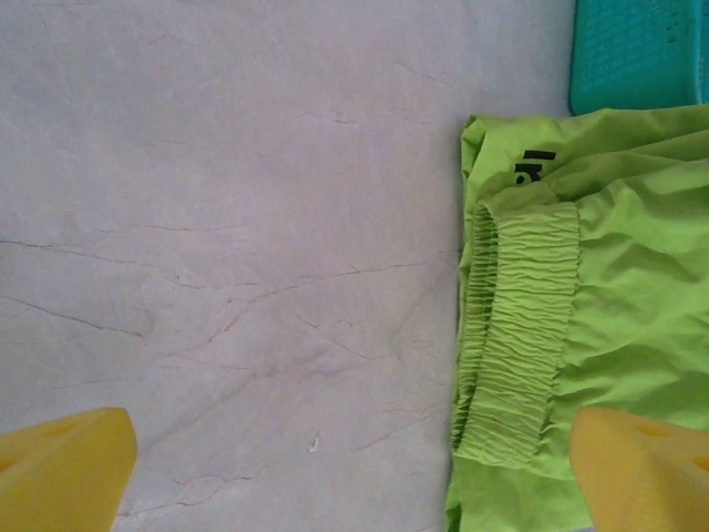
Q1. From the tips of the fingers, how far is it to the waistband at pixel (515, 321) (centimeters)? No need to be exact. Answer in JSON.
A1. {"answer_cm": 21}

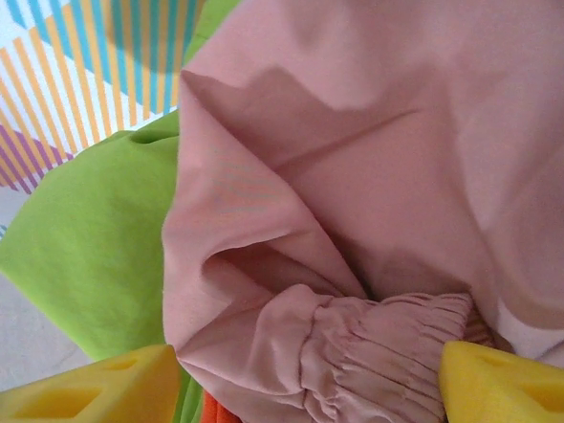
Q2. From the tips of the fingers, how far is it to the lime green shorts at pixel (96, 249) (centimeters)? No need to be exact. Answer in JSON.
A2. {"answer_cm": 10}

